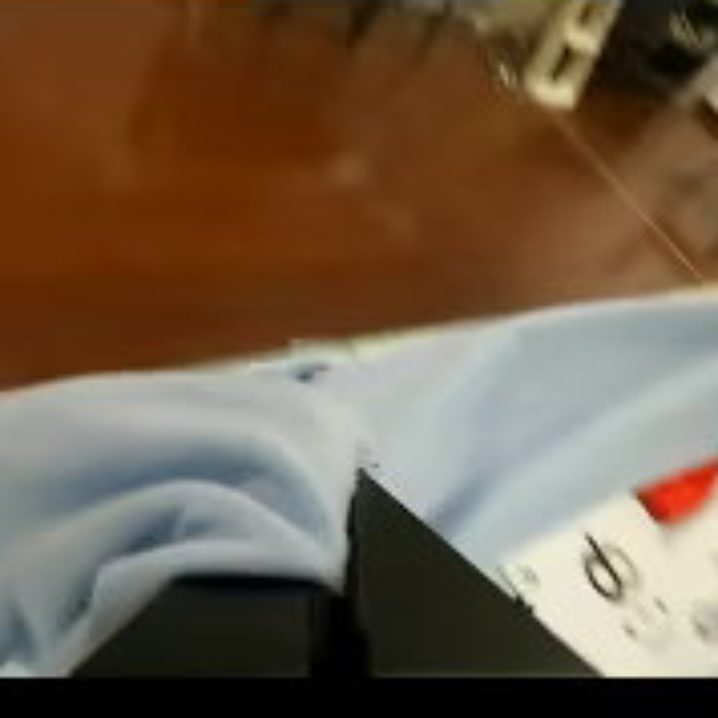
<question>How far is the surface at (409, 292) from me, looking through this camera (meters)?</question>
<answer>1.287m</answer>
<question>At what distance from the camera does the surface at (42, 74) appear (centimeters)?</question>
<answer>109.8cm</answer>
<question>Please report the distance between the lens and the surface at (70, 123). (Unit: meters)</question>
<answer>1.073m</answer>
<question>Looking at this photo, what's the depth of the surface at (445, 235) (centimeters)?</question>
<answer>146.1cm</answer>
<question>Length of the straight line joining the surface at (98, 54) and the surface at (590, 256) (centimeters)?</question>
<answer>95.1cm</answer>
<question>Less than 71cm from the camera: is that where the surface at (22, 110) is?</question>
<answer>no</answer>
